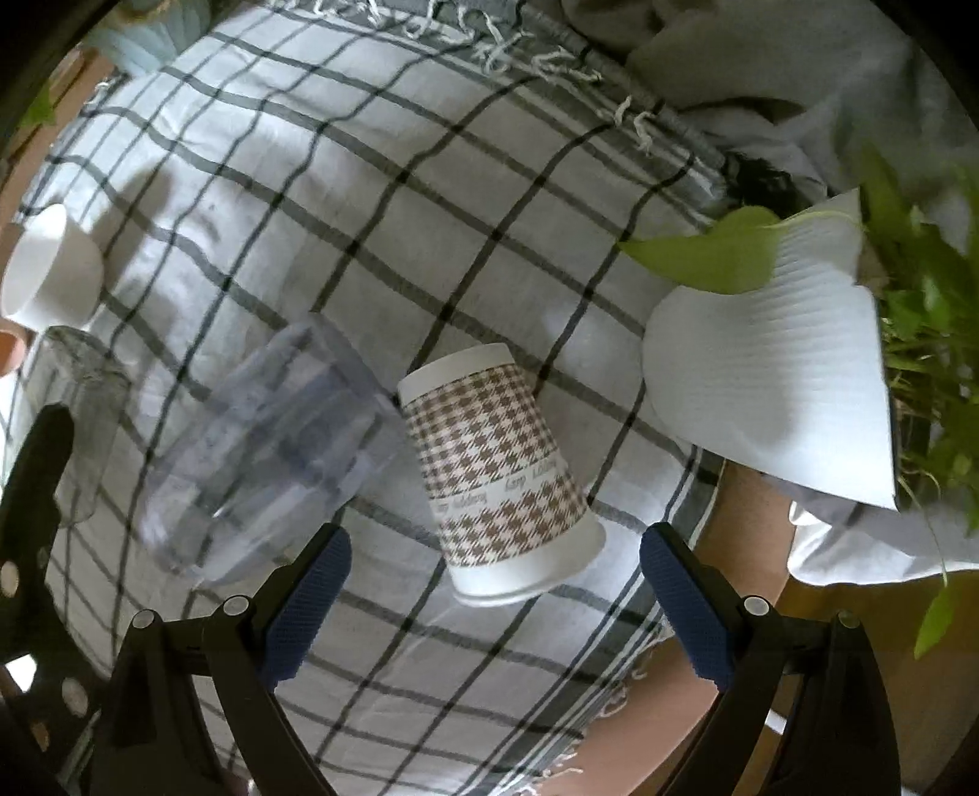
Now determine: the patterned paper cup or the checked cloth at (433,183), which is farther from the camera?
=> the checked cloth
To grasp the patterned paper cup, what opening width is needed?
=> about 54 mm
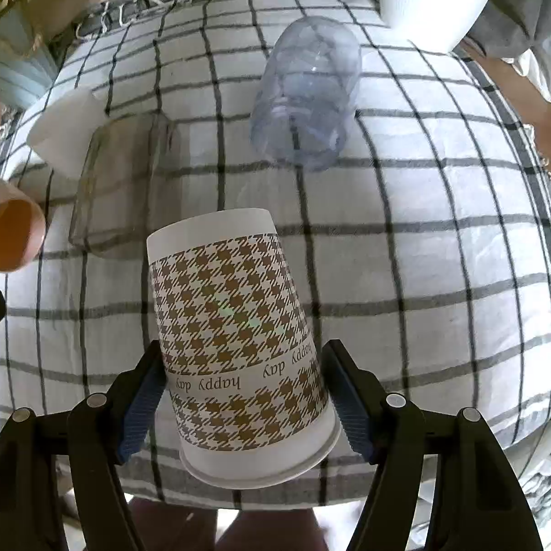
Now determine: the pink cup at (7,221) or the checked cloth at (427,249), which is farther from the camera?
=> the pink cup
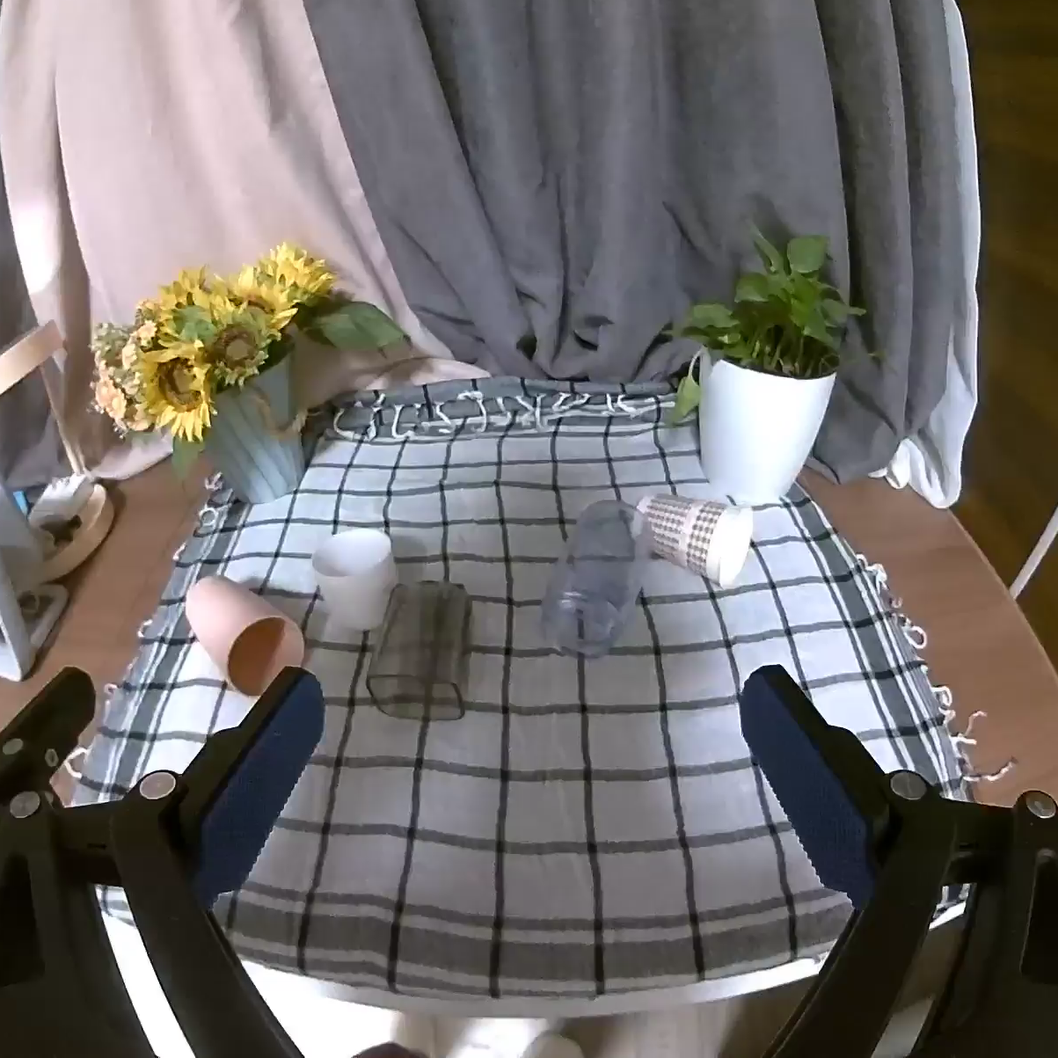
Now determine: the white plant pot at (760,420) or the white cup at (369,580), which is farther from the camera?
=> the white plant pot
